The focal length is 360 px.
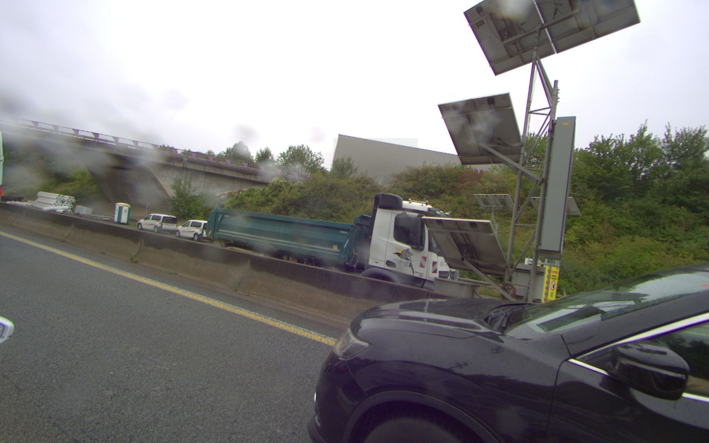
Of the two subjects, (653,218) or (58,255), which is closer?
(58,255)

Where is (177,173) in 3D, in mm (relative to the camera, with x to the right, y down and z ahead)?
(-23719, -7368, 48364)

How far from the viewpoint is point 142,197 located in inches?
2040

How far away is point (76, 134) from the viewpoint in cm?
4620

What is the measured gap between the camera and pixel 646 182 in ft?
97.5

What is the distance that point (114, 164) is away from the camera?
50.0 m

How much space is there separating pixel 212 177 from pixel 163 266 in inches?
1700

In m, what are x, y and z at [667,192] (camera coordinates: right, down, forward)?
(25.03, -3.00, 29.26)

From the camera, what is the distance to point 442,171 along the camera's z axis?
41.2 meters

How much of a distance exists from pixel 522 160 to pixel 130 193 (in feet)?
192

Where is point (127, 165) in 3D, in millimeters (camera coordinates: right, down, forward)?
(-31343, -8739, 50025)

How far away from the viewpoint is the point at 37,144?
48.9m

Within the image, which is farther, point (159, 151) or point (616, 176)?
point (159, 151)

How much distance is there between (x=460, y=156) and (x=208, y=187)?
4670 centimetres

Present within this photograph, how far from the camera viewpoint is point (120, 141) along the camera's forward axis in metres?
46.7

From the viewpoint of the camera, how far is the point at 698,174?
27317 mm

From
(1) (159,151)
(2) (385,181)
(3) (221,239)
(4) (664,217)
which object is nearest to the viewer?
(3) (221,239)

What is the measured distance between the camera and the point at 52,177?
70.8 m

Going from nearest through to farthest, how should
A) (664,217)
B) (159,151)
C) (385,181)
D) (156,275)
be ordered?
(156,275)
(664,217)
(385,181)
(159,151)

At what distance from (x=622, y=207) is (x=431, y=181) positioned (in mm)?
16859

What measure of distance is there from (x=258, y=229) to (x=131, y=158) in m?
46.8

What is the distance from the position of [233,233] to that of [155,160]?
41471mm
